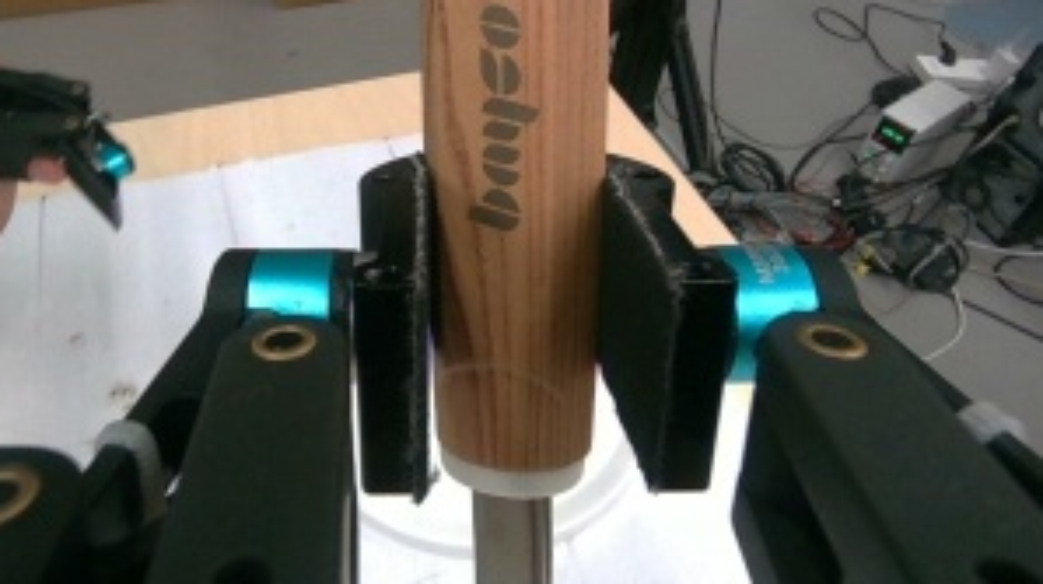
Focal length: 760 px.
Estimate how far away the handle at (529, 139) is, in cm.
9.4
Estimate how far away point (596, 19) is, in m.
0.093
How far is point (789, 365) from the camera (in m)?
0.065
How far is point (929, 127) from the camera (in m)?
1.398
